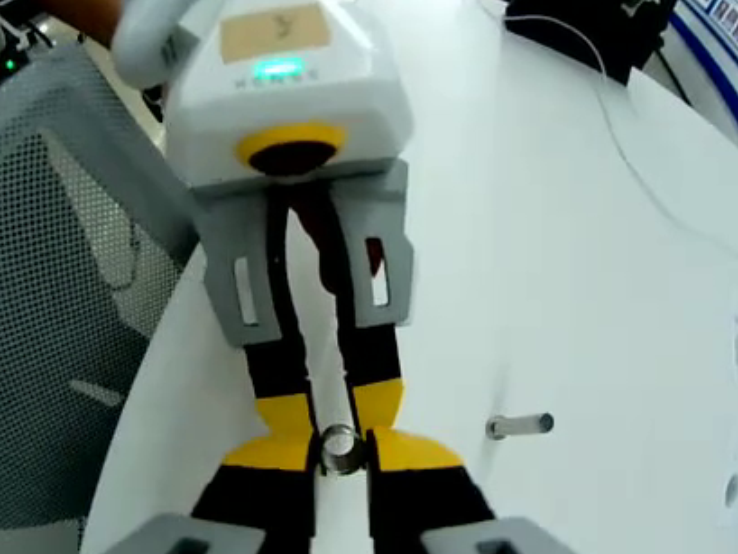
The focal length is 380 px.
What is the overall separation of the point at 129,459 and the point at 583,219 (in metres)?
0.41

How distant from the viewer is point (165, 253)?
0.26 m

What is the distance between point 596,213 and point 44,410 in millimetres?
498

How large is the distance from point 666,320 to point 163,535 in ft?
1.34

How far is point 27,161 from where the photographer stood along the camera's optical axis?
13.6 centimetres

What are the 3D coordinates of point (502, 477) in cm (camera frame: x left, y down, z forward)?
(-9.0, 13.4, 21.8)

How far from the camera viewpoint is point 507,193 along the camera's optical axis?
31.1 centimetres

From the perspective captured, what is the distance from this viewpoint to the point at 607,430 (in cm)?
24.0

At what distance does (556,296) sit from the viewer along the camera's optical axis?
278 millimetres

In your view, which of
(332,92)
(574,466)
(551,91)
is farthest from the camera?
(551,91)

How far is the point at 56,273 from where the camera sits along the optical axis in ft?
0.58

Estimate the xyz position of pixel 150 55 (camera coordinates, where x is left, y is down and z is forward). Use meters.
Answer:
(0.055, -0.056, 0.073)

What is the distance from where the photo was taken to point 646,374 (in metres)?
0.26

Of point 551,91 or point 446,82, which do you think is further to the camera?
point 551,91

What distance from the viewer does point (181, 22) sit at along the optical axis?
7.1 centimetres

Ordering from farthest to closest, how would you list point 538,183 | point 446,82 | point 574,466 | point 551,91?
point 551,91 → point 446,82 → point 538,183 → point 574,466

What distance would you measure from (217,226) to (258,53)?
0.248 feet

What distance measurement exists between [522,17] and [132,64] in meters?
0.55

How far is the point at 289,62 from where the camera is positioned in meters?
0.07

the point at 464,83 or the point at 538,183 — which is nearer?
the point at 538,183

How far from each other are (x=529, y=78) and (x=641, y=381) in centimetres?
36.7

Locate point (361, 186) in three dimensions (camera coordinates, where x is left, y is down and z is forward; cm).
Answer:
(0.3, -3.3, 13.9)
